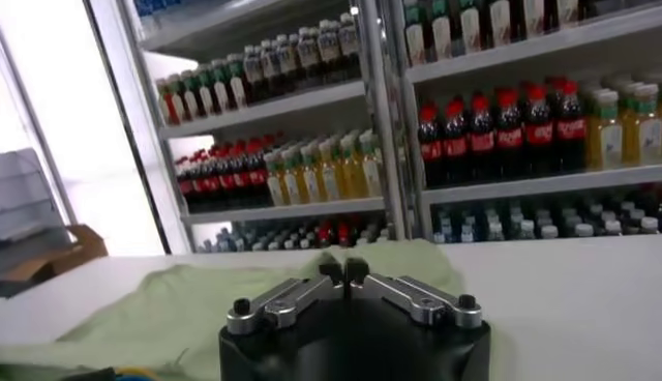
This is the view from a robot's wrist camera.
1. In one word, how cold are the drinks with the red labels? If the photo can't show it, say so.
Unknown
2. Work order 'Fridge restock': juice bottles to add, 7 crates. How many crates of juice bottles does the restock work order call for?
The work order calls for 7 crates of juice bottles.
3. At what distance from the camera does the cloth located at [185, 310] appear?
494 mm
4. Between the spot at [540, 291] and the spot at [504, 23], which is further from where the shot was taken?
the spot at [504, 23]
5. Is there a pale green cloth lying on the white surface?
Yes, a pale green cloth is spread out on it.
6. Estimate the distance between the camera and the spot at [589, 167].
886 mm
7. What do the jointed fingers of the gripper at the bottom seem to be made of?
They seem to be made of metal.
8. Distance of the spot at [14, 112] from the lens?
2629 mm
